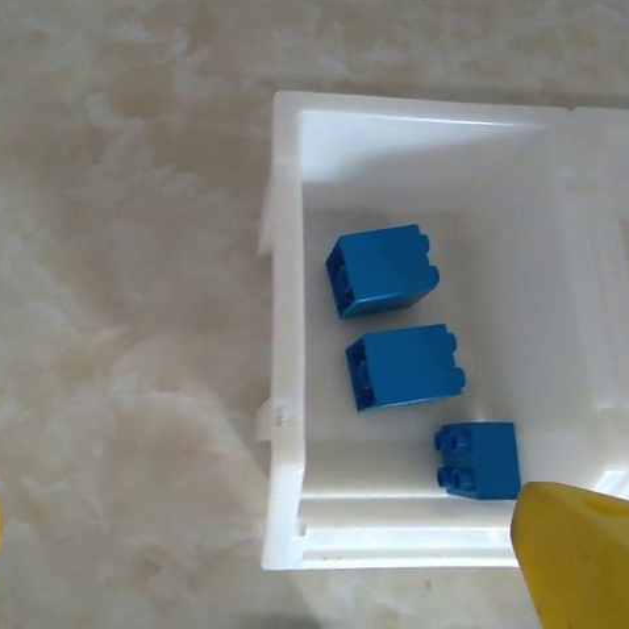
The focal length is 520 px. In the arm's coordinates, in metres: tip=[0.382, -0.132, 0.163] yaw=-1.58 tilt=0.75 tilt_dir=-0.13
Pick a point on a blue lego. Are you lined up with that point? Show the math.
Blue lego: at (478, 470)
Where the gripper would land if lowered straight down: (217, 485)
Error right in the picture ~ 0.105 m
Error up in the picture ~ 0.007 m
Picture right, in the arm's axes = (cos(yaw), sin(yaw)) = (cos(-1.58), sin(-1.58)) = (-0.009, -1.000)
Picture up, in the arm's axes = (-sin(yaw), cos(yaw)) = (1.000, -0.009)
Move = error right * picture right + error up * picture up = 0.105 * (-0.009, -1.000) + 0.007 * (1.000, -0.009) = (0.006, -0.105) m
New position = tip + move = (0.382, -0.132) + (0.006, -0.105) = (0.388, -0.237) m
Distance to move = sqrt(0.006**2 + (-0.105)**2) = 0.105 m
Lined up (within 0.02 m)? 0.105 >= 0.02, so no
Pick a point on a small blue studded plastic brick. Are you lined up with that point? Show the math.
Small blue studded plastic brick: at (382, 270)
Where the gripper would land if lowered straight down: (217, 485)
Error right in the picture ~ 0.069 m
Error up in the picture ~ 0.093 m
Picture right, in the arm's axes = (cos(yaw), sin(yaw)) = (cos(-1.58), sin(-1.58)) = (-0.009, -1.000)
Picture up, in the arm's axes = (-sin(yaw), cos(yaw)) = (1.000, -0.009)
Move = error right * picture right + error up * picture up = 0.069 * (-0.009, -1.000) + 0.093 * (1.000, -0.009) = (0.092, -0.070) m
New position = tip + move = (0.382, -0.132) + (0.092, -0.070) = (0.474, -0.202) m
Distance to move = sqrt(0.092**2 + (-0.070)**2) = 0.116 m
Lined up (within 0.02 m)? 0.116 >= 0.02, so no
